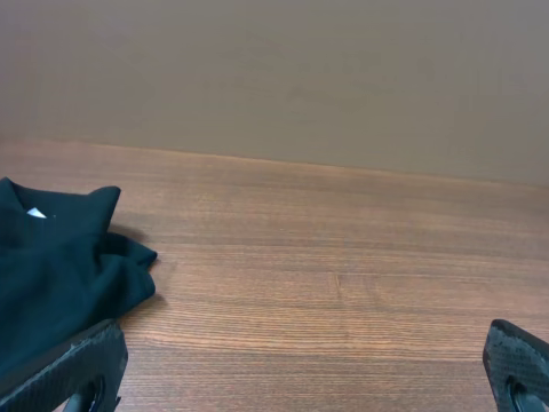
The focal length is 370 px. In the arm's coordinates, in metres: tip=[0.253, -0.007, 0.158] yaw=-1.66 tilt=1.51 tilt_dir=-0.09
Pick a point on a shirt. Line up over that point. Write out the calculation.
Shirt: at (21, 285)
Spot straight below the gripper: below the picture
Gap right in the picture ≈ -0.188 m
Gap up in the picture ≈ 0.131 m
Picture right, in the arm's axes = (cos(yaw), sin(yaw)) = (cos(-1.66), sin(-1.66)) = (-0.089, -0.996)
Picture up, in the arm's axes = (-sin(yaw), cos(yaw)) = (0.996, -0.089)
Move = gap right * picture right + gap up * picture up = -0.188 * (-0.089, -0.996) + 0.131 * (0.996, -0.089) = (0.147, 0.176) m
Goal = tip + move = (0.253, -0.007) + (0.147, 0.176) = (0.400, 0.169) m
Distance to move = sqrt(0.147^2 + 0.176^2) = 0.229 m
Lined up to begin with (within 0.02 m)? 0.229 >= 0.02, so no
